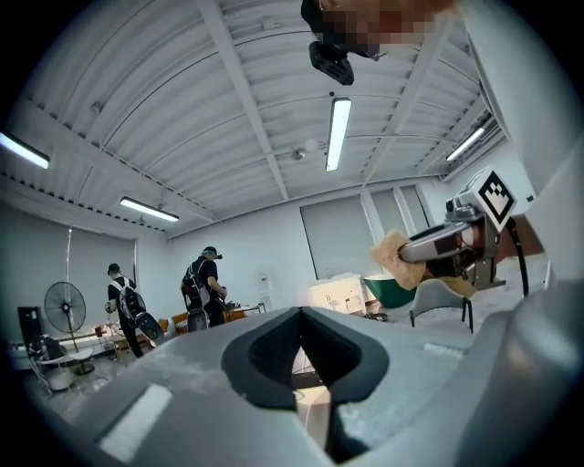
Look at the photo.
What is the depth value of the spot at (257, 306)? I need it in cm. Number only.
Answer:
206
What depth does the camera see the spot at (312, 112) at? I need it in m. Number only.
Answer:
1.26
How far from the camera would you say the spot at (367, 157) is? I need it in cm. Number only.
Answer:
219
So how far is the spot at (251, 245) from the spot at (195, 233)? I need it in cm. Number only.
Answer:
163
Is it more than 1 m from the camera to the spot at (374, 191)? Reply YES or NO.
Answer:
YES
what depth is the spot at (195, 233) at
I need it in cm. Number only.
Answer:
310
